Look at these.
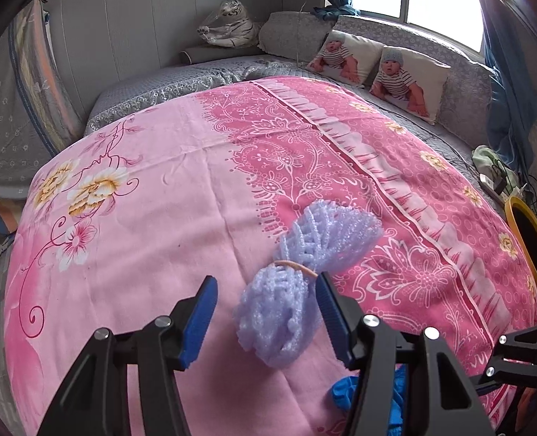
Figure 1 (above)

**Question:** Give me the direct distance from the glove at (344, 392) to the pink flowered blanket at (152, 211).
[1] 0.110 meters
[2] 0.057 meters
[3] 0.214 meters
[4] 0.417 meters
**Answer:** 3

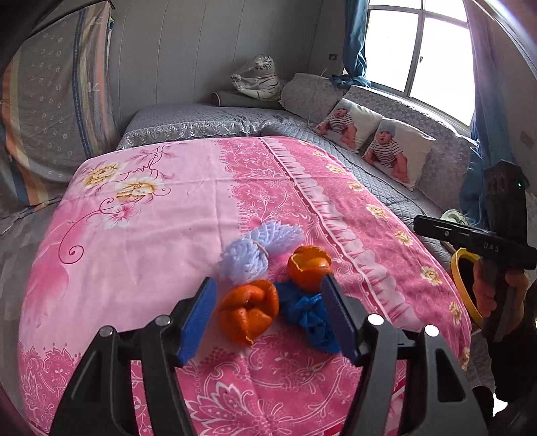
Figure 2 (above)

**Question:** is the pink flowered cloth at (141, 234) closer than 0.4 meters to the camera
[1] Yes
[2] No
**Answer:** 1

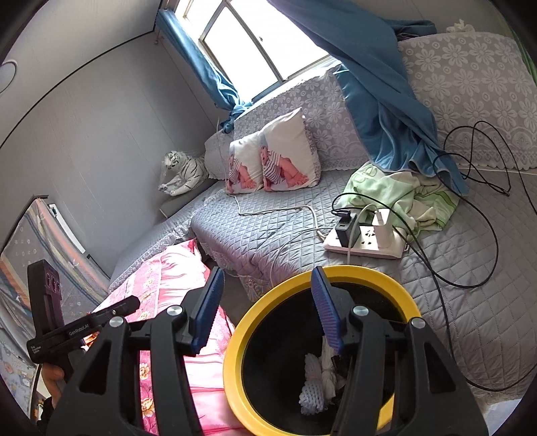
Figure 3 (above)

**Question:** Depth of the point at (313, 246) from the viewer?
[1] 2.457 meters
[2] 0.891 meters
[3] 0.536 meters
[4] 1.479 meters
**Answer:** 3

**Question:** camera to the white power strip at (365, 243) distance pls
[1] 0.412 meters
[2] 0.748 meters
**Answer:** 1

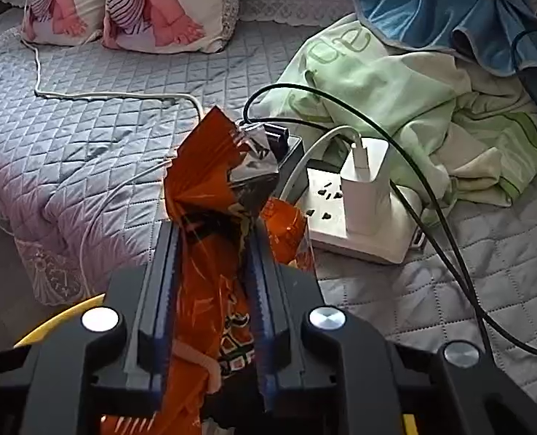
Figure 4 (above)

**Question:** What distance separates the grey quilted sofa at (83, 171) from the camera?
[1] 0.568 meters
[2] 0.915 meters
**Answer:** 1

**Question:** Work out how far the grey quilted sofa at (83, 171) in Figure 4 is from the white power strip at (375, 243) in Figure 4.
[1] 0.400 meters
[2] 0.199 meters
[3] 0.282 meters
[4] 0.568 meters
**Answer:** 1

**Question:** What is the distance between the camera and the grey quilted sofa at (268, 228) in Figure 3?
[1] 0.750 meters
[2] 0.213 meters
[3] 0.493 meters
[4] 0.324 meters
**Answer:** 1

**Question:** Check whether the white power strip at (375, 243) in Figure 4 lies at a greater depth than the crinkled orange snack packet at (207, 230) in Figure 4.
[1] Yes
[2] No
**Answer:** 1

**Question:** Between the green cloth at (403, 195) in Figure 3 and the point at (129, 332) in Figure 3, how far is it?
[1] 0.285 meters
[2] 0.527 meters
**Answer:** 2

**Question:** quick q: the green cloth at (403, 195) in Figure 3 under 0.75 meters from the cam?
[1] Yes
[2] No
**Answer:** 1

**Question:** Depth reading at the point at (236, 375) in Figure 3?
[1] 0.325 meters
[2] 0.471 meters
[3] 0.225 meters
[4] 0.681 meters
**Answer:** 3

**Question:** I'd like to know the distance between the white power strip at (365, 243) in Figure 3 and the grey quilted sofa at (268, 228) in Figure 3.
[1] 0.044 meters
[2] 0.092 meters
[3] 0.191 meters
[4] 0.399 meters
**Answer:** 4

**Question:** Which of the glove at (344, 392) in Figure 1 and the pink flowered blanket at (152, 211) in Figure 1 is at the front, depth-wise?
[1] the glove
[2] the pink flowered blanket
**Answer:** 1

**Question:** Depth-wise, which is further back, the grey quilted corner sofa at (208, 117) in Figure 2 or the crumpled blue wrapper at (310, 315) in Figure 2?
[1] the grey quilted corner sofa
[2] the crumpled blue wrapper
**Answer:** 1

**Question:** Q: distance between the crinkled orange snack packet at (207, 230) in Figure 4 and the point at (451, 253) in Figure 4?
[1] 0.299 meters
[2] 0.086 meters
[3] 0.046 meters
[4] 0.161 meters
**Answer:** 1

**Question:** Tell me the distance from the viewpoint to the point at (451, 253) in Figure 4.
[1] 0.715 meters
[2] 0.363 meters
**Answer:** 2

